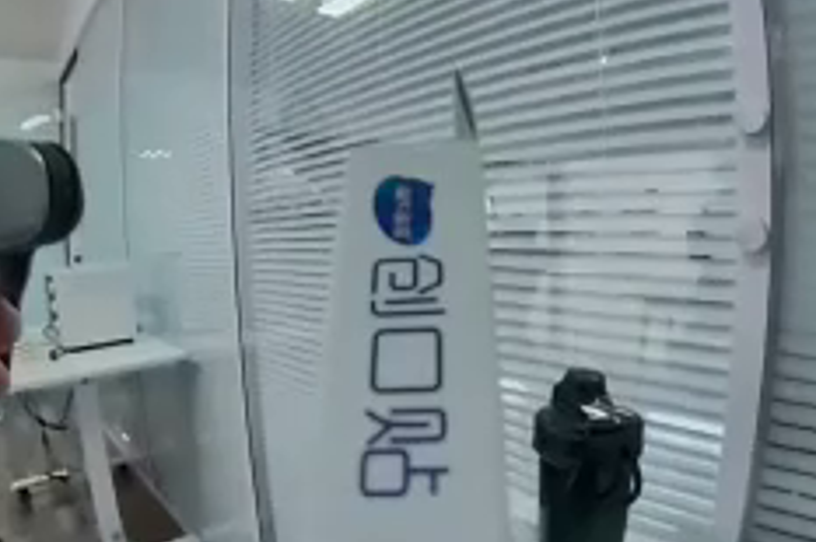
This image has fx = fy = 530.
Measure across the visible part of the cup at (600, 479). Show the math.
Physical size: about 8.2 cm
Opposite edges: (537, 479), (642, 479)
Size in the image = 642 - 537 = 105 px
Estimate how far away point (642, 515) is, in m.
0.565
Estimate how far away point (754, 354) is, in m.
0.446
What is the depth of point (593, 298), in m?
0.592
